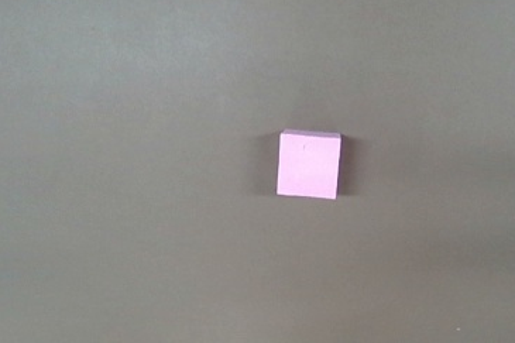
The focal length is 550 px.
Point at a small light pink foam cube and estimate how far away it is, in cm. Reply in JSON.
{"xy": [309, 154], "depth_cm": 54.7}
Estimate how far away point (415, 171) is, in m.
0.61
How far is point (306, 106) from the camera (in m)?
0.59
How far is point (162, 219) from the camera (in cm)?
62.8
